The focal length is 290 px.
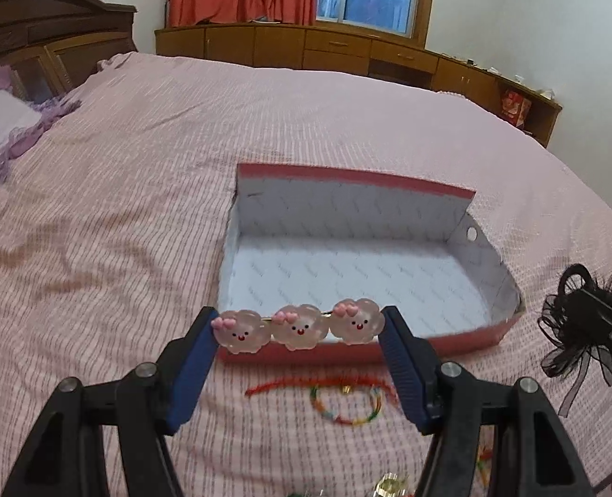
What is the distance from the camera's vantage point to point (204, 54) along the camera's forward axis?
1.691 meters

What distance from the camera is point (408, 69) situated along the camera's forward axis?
1.939m

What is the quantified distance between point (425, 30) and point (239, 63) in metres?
1.771

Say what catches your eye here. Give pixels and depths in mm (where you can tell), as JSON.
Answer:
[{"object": "pink bedspread", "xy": [114, 225], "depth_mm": 280}, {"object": "open red box", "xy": [338, 354], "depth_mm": 193}, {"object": "multicoloured bracelet", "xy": [348, 405]}, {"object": "red cord", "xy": [282, 384]}]

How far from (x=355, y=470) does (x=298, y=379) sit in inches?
3.20

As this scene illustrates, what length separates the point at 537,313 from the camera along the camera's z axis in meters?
0.267

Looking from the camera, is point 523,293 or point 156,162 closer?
point 523,293

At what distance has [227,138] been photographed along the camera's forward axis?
483 mm

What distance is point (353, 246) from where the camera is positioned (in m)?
0.323

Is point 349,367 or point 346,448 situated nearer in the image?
point 346,448

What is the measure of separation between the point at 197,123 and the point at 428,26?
2.689 m

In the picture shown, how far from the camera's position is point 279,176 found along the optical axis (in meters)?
0.277

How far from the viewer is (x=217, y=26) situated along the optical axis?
5.154 ft

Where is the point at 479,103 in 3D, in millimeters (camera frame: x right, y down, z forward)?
(1467, -1202, 1866)

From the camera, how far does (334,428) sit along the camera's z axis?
0.171 m

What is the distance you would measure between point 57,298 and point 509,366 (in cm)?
45.4

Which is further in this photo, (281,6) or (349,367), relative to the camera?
(281,6)

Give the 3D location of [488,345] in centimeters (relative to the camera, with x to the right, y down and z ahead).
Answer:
(17.9, 9.5, 22.8)
